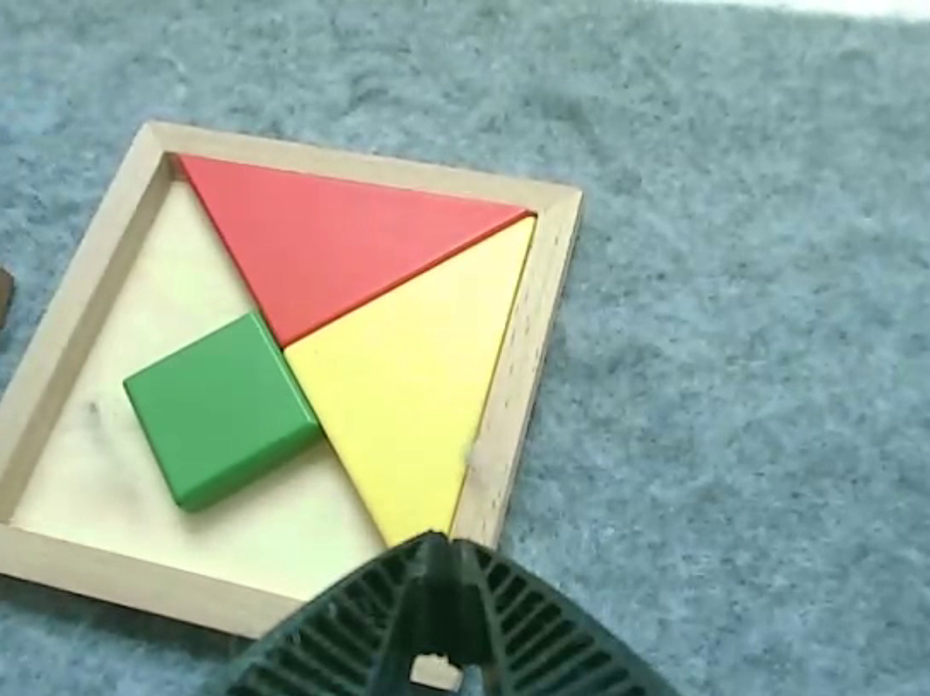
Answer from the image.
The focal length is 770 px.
how wide the green square is? Answer in meters.

Around 0.034 m

depth from camera for the red triangle seen at (333, 231)
Answer in meters.

Around 0.188 m

